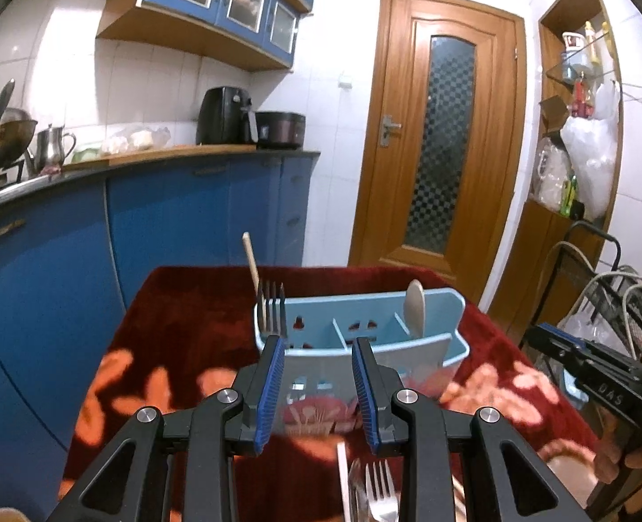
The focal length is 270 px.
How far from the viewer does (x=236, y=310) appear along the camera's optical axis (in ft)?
1.21

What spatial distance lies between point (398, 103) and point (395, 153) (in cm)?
28.6

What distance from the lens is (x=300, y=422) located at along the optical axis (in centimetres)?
19.8

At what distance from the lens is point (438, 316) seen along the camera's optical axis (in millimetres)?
262

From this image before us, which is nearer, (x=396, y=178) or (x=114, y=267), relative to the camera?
(x=114, y=267)

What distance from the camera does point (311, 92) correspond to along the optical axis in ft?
4.56

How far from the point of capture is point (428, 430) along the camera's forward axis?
61 mm

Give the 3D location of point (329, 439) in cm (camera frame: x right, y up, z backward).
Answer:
(0.7, -15.7, -20.5)

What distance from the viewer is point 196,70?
1048mm

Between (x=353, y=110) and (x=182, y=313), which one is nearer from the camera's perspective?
(x=182, y=313)

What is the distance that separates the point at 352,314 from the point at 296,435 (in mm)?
121

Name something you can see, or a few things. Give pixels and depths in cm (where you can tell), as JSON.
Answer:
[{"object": "wooden stick", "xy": [251, 258], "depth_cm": 19.7}, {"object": "blue caddy", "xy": [395, 359], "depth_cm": 18.3}, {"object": "red floral cloth", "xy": [157, 369], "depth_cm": 24.4}, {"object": "fork", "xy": [271, 311]}, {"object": "pale spoon", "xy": [416, 309], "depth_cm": 19.5}]

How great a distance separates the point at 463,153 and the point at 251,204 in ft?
3.67

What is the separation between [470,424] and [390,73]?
1.61m

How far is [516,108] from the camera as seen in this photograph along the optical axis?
1.03 metres

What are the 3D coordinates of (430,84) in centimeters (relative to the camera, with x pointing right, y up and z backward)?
(58.4, 95.9, -117.5)

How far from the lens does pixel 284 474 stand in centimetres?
16.8
